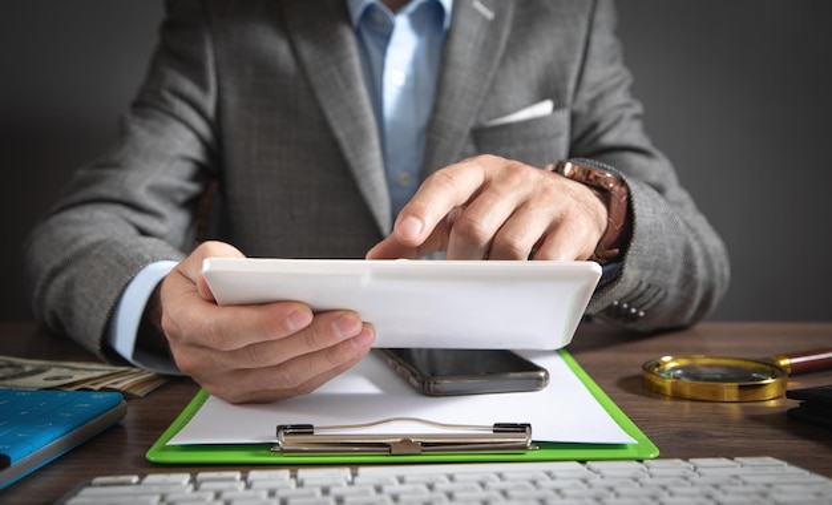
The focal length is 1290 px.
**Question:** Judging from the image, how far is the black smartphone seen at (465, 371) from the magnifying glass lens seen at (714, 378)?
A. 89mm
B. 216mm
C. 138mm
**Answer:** C.

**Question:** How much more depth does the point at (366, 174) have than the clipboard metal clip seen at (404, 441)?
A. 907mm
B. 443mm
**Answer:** B.

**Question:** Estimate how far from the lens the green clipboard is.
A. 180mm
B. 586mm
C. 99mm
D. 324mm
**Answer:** B.

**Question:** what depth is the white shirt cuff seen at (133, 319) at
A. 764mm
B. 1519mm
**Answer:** A.

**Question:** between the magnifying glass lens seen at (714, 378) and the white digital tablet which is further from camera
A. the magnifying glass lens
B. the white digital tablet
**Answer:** A.

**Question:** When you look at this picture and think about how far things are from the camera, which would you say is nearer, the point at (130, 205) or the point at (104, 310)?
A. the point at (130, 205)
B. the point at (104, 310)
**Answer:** B.

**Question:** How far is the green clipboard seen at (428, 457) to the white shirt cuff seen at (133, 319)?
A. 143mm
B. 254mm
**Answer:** B.

